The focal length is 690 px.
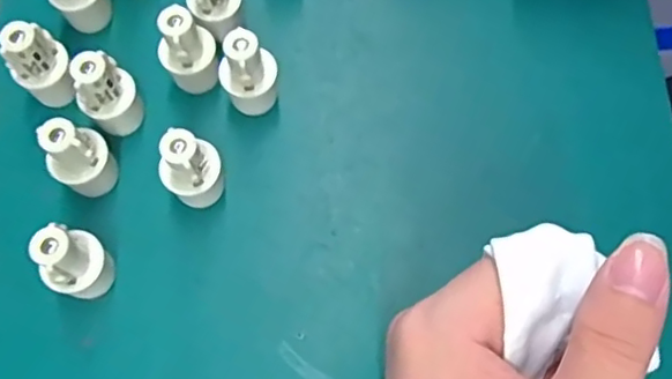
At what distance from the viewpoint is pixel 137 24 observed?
1.071ft

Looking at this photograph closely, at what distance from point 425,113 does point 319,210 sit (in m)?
0.065

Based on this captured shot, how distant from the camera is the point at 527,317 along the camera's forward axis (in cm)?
19.5

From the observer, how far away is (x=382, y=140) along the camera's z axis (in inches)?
11.65

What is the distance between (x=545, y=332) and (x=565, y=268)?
0.78 inches

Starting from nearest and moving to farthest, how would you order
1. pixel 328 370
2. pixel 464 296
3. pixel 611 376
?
1. pixel 611 376
2. pixel 464 296
3. pixel 328 370

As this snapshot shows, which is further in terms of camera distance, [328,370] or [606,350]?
[328,370]

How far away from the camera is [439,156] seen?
294mm

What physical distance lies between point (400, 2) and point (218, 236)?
138mm

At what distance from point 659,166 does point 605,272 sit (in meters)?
0.125

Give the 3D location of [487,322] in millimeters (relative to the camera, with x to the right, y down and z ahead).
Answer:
(43, 38, 194)

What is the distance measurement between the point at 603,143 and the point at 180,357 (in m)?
0.197

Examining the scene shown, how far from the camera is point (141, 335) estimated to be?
273 mm

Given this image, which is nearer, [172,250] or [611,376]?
[611,376]

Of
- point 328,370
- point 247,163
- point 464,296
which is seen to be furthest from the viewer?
point 247,163

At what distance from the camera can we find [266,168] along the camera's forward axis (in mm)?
294

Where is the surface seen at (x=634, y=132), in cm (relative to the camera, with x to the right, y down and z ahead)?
(12.8, -2.4, 29.4)

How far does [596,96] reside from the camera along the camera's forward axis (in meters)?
0.302

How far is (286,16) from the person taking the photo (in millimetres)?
322

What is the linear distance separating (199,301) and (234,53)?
100 mm

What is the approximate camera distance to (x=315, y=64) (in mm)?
313

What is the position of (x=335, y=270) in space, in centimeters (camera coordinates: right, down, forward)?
(0.0, 3.3, 27.8)

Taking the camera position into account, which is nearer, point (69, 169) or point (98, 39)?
point (69, 169)
